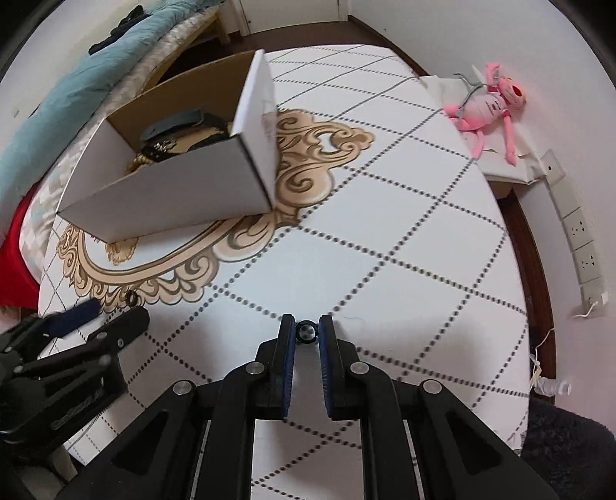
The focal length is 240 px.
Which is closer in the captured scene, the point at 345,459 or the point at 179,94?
the point at 345,459

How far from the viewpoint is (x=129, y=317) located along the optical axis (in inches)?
4.74

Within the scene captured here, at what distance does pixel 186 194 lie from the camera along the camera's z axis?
0.417 ft

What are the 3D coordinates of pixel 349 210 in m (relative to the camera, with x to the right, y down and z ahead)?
(0.028, -0.034, 0.152)

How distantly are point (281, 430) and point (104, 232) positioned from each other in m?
0.210

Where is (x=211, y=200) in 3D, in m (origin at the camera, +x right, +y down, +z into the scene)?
(-0.059, -0.038, 0.137)

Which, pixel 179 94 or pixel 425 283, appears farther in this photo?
pixel 179 94

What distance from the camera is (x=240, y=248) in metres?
0.153

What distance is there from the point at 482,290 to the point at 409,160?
0.109 metres

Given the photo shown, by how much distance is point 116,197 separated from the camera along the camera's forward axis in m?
0.113

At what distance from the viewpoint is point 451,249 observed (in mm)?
136

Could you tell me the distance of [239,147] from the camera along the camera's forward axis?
0.098 m

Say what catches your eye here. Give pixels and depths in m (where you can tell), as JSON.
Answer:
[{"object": "white cardboard box", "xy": [173, 195], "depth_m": 0.126}, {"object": "dark ring", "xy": [132, 298]}, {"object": "pink plush toy", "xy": [485, 107]}]

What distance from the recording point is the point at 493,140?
453 millimetres

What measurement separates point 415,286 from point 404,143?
0.387 feet

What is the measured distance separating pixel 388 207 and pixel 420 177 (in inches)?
1.60

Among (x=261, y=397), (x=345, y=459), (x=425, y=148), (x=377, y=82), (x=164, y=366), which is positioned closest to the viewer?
(x=261, y=397)

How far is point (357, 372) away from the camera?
72 mm
